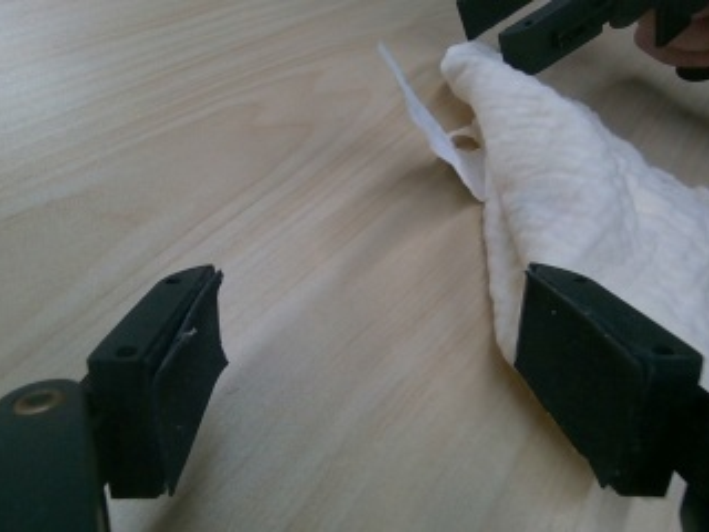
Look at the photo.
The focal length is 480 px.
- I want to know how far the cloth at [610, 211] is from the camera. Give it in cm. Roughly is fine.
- 16 cm
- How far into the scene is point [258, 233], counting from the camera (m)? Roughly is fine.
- 0.16 m
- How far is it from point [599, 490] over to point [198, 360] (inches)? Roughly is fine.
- 5 in
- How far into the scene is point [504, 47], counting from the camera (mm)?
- 204 mm
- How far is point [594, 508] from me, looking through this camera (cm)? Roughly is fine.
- 14 cm
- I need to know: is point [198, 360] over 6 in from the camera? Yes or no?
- no
